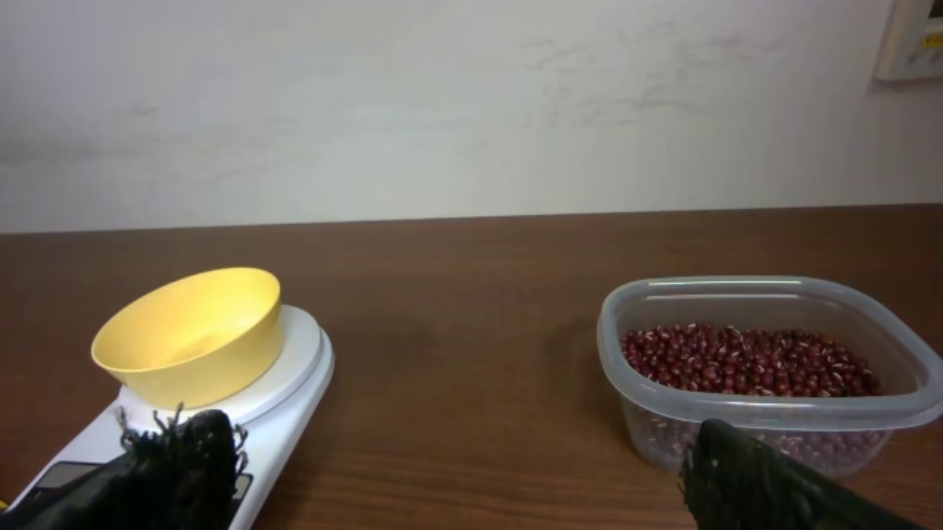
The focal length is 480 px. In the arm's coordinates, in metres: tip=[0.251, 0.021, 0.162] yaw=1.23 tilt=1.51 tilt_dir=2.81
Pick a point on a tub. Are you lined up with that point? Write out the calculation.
Tub: at (766, 364)
Going straight down, the gripper lands: below the picture
Gap right in the picture ≈ 0.161 m
Gap up in the picture ≈ 0.153 m
Picture right, in the arm's axes = (cos(yaw), sin(yaw)) = (cos(1.23), sin(1.23)) = (0.334, 0.942)
Picture up, in the arm's axes = (-sin(yaw), cos(yaw)) = (-0.942, 0.334)
Move = gap right × picture right + gap up × picture up = 0.161 × (0.334, 0.942) + 0.153 × (-0.942, 0.334) = (-0.090, 0.203) m
Target = tip + move = (0.251, 0.021) + (-0.090, 0.203) = (0.161, 0.224) m
Length of the move = √((-0.090)² + 0.203²) = 0.222 m
Lined up (within 0.02 m)? 0.222 ≥ 0.02, so no
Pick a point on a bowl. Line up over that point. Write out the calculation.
Bowl: at (187, 334)
Going straight down, the gripper lands: below the picture
Gap right in the picture ≈ -0.236 m
Gap up in the picture ≈ 0.231 m
Picture right, in the arm's axes = (cos(yaw), sin(yaw)) = (cos(1.23), sin(1.23)) = (0.334, 0.942)
Picture up, in the arm's axes = (-sin(yaw), cos(yaw)) = (-0.942, 0.334)
Move = gap right × picture right + gap up × picture up = -0.236 × (0.334, 0.942) + 0.231 × (-0.942, 0.334) = (-0.296, -0.145) m
Target = tip + move = (0.251, 0.021) + (-0.296, -0.145) = (-0.045, -0.124) m
Length of the move = √((-0.296)² + (-0.145)²) = 0.330 m
Already lined up (within 0.02 m)? 0.330 ≥ 0.02, so no
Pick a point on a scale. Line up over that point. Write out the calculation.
Scale: at (288, 386)
Going straight down, the gripper lands: below the picture
Gap right in the picture ≈ -0.141 m
Gap up in the picture ≈ 0.179 m
Picture right, in the arm's axes = (cos(yaw), sin(yaw)) = (cos(1.23), sin(1.23)) = (0.334, 0.942)
Picture up, in the arm's axes = (-sin(yaw), cos(yaw)) = (-0.942, 0.334)
Move = gap right × picture right + gap up × picture up = -0.141 × (0.334, 0.942) + 0.179 × (-0.942, 0.334) = (-0.216, -0.073) m
Target = tip + move = (0.251, 0.021) + (-0.216, -0.073) = (0.035, -0.052) m
Length of the move = √((-0.216)² + (-0.073)²) = 0.228 m
Already lined up (within 0.02 m)? 0.228 ≥ 0.02, so no
